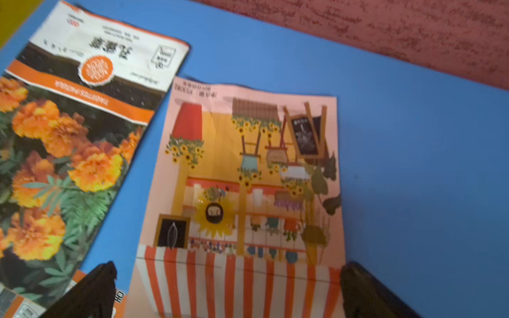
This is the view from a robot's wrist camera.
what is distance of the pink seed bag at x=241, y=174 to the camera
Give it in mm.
~147 mm.

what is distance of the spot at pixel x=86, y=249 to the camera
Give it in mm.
~122 mm.

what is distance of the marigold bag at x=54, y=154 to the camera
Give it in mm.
~133 mm.

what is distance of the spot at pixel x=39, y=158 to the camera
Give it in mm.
~132 mm.

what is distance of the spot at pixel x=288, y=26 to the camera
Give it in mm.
~391 mm.

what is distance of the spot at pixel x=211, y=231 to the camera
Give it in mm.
~135 mm.

